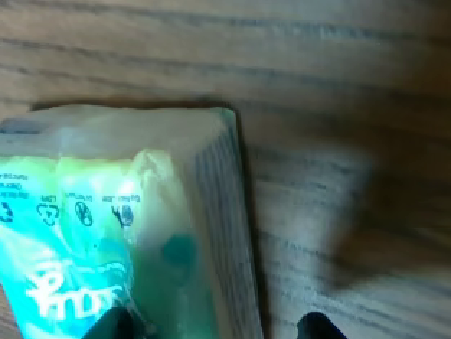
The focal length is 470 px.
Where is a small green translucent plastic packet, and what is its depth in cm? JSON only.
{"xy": [104, 186], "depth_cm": 7.9}
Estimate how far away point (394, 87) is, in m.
0.08
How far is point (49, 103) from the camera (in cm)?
10.5
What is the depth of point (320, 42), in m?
0.08
